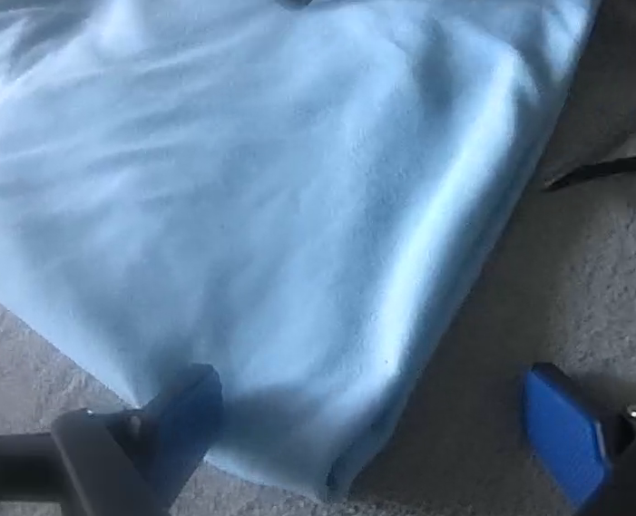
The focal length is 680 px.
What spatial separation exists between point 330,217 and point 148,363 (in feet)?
0.22

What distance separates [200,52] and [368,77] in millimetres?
77

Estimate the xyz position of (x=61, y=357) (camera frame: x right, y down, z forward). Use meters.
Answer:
(-0.079, 0.031, 0.196)

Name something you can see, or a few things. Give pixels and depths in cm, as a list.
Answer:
- light blue garment [230,142]: 22.5 cm

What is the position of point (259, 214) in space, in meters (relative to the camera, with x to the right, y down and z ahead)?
(-0.018, -0.013, 0.204)

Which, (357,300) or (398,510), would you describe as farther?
(357,300)

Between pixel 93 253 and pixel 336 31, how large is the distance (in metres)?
0.12

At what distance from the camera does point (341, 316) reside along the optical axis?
17.7cm

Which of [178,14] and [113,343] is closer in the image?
[113,343]

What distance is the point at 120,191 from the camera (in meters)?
0.22

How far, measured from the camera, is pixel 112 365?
0.18 meters

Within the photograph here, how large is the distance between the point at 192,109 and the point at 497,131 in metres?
0.11

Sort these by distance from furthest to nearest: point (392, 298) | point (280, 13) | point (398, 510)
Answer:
point (280, 13), point (392, 298), point (398, 510)

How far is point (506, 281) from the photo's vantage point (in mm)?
178

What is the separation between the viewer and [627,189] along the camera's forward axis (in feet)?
0.61

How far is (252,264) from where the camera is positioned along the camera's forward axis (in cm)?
19.4

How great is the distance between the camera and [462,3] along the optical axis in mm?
240

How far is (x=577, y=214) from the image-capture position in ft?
0.61
